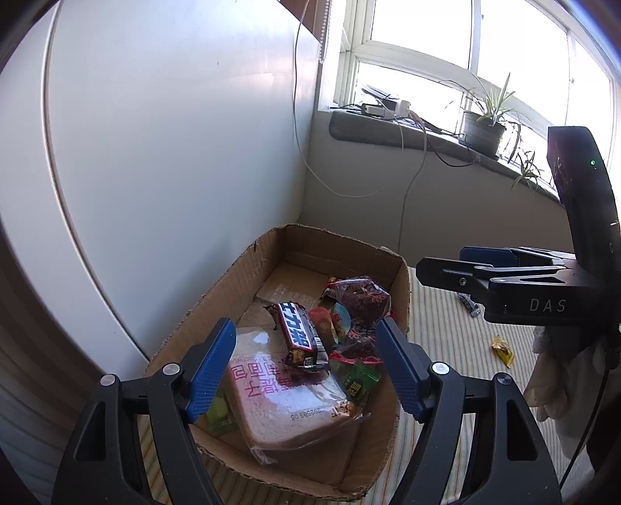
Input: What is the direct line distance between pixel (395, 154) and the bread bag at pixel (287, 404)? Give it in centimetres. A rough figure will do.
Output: 62
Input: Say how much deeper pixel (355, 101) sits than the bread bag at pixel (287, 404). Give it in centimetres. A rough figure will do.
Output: 94
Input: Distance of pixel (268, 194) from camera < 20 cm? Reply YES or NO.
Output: NO.
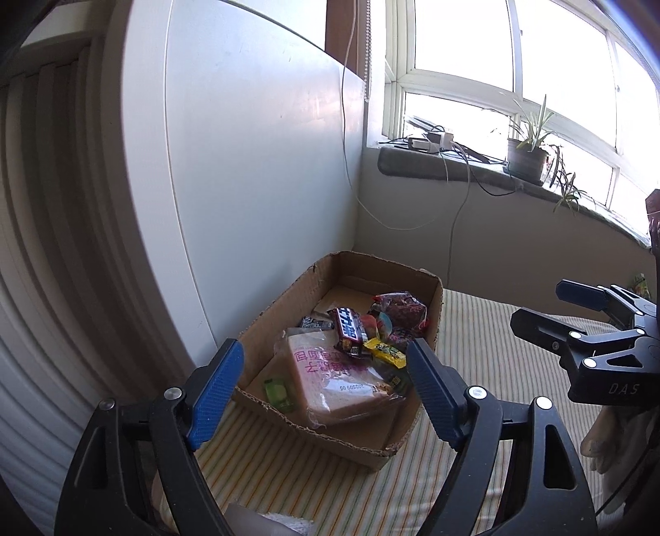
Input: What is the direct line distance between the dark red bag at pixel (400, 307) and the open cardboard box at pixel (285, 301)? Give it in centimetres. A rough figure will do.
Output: 14
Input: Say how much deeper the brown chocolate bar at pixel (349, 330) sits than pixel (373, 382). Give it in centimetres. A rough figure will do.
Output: 3
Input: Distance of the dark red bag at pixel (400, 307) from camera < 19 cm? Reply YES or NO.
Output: NO.
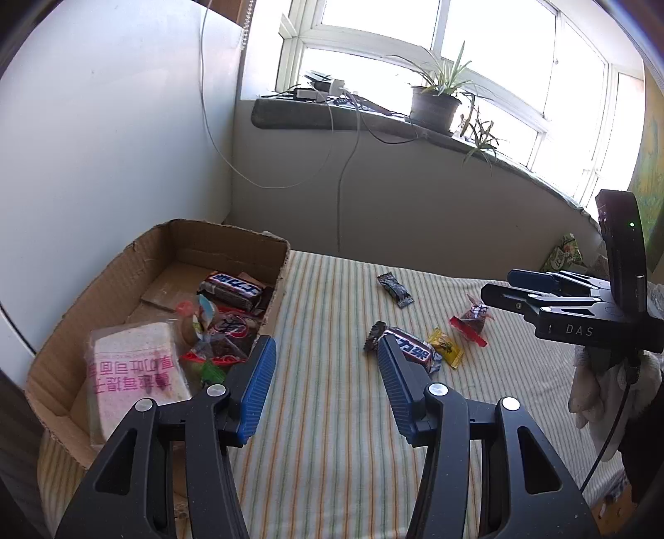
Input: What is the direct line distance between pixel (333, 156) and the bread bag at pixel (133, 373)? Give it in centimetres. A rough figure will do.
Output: 60
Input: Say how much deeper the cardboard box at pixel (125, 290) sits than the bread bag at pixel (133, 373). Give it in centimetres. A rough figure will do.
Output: 7
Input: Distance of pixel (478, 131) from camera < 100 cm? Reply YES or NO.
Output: YES.
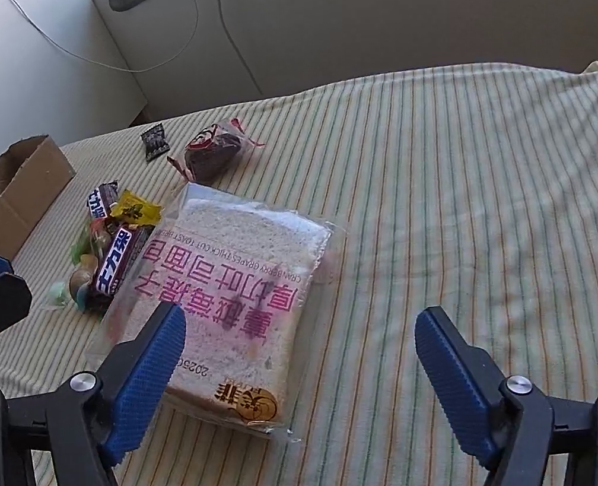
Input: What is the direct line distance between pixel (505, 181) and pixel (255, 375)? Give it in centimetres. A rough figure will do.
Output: 18
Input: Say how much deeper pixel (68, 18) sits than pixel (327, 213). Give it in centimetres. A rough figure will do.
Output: 31
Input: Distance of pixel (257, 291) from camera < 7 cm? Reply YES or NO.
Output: NO.
